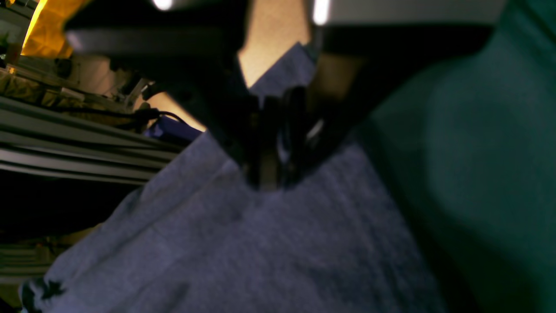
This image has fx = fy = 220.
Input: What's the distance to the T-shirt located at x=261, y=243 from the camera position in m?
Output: 0.157
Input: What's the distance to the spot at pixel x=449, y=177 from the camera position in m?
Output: 0.111
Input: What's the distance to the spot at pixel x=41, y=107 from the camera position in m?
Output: 0.283
